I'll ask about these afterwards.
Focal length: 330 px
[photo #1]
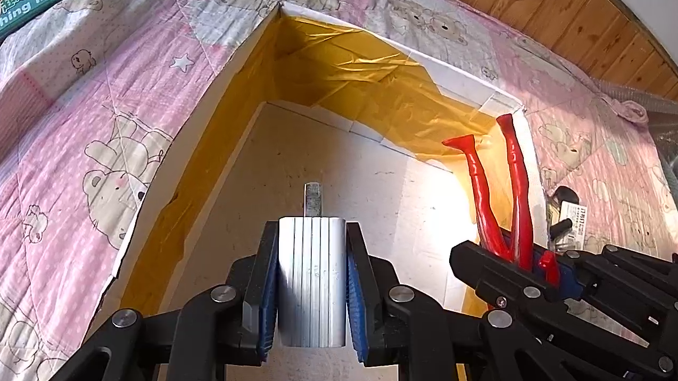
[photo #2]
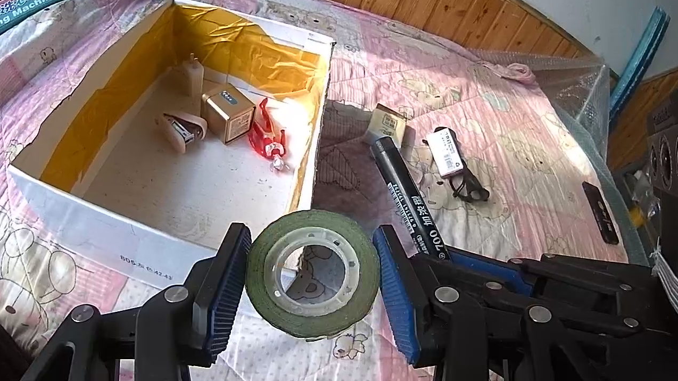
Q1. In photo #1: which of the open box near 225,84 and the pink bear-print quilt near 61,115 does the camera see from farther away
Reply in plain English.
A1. The pink bear-print quilt.

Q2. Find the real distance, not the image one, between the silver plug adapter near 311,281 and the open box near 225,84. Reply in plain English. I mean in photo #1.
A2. Straight line: 14.5 cm.

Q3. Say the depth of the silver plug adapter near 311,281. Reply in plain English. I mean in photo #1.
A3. 9.6 cm.

